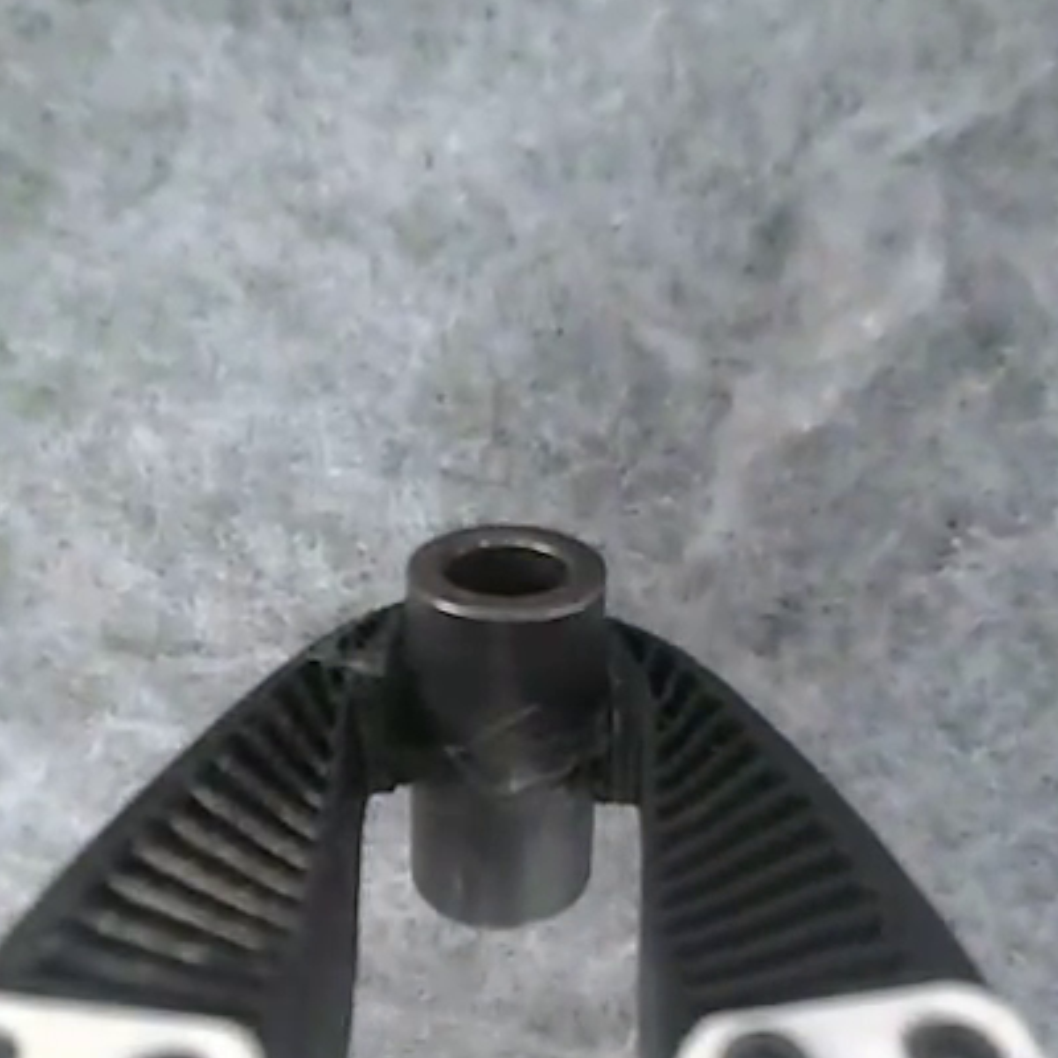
In real life, the dark sleeve is about 39 millimetres long.
The dark sleeve is approximately 21 millimetres in width.
The depth at the dark sleeve is 109 millimetres.
